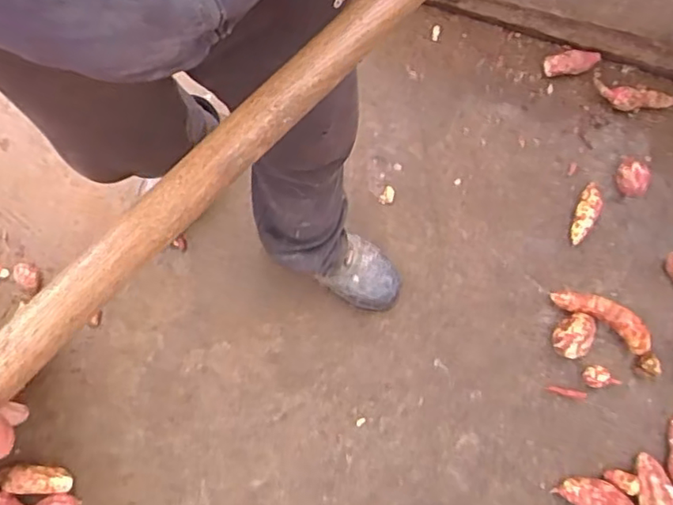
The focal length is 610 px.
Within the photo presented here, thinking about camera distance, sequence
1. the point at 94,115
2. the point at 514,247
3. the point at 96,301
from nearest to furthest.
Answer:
1. the point at 96,301
2. the point at 94,115
3. the point at 514,247

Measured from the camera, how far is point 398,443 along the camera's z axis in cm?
119.0

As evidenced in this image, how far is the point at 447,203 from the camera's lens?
1.271 metres

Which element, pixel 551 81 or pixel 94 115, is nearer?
pixel 94 115

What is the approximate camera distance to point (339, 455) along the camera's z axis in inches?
46.68

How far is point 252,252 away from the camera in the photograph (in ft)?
4.154

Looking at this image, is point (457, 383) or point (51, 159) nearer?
point (457, 383)

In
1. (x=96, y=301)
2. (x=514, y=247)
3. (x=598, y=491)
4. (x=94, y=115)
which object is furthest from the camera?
(x=514, y=247)

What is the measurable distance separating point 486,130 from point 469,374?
20.16 inches

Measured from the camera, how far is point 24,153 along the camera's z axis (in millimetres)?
1329

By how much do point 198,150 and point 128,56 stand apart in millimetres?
90

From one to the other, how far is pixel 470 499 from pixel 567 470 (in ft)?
0.635

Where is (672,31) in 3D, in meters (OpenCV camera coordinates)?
(0.666, -0.438, 1.201)

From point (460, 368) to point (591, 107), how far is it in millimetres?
624

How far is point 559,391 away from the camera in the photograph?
47.58 inches

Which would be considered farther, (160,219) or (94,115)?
(94,115)

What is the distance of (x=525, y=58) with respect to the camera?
4.424ft

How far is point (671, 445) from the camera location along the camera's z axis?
1.154 metres

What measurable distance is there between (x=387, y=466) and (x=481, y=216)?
1.749ft

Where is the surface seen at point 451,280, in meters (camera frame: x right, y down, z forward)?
(0.234, 0.057, 1.243)

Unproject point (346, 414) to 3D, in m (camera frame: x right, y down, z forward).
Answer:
(0.020, 0.316, 1.197)

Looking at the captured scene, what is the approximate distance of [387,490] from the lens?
1175mm

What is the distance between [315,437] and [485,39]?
923 mm
